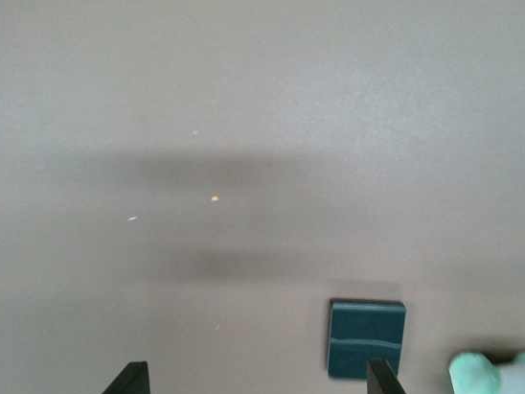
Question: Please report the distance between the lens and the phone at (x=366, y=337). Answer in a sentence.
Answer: Relative to the camera, the phone at (x=366, y=337) sits at a depth of 36.2cm.

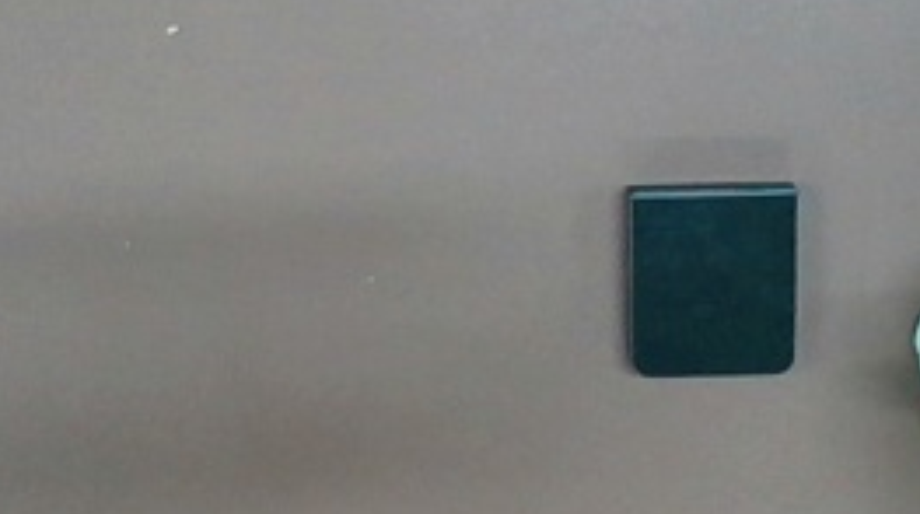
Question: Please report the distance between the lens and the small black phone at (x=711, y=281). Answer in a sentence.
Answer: Relative to the camera, the small black phone at (x=711, y=281) sits at a depth of 58.6cm.

